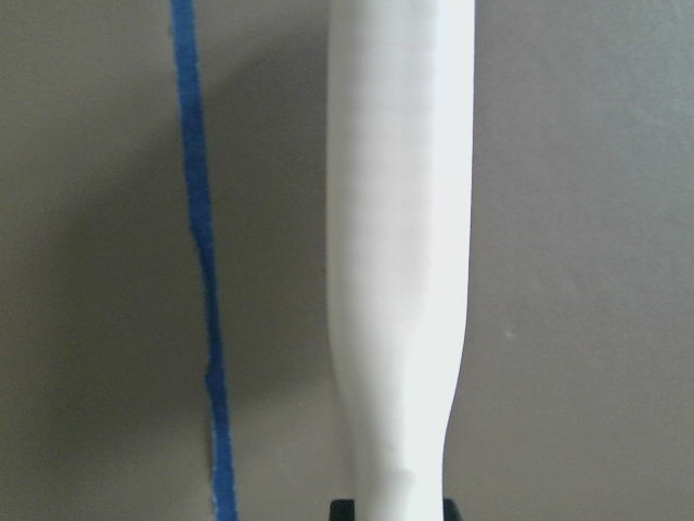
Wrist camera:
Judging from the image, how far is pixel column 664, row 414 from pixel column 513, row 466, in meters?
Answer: The real-world distance between pixel column 664, row 414 and pixel column 513, row 466 is approximately 0.064 meters.
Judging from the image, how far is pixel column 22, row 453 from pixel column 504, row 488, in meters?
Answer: The real-world distance between pixel column 22, row 453 and pixel column 504, row 488 is approximately 0.213 meters.
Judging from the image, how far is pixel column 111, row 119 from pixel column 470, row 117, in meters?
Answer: The real-world distance between pixel column 111, row 119 and pixel column 470, row 117 is approximately 0.164 meters.
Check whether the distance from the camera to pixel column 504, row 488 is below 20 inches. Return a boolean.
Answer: true
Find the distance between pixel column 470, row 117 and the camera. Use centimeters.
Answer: The depth of pixel column 470, row 117 is 11.4 centimeters.
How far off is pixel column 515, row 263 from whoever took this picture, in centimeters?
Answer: The z-distance from the camera to pixel column 515, row 263 is 20.4 centimeters.
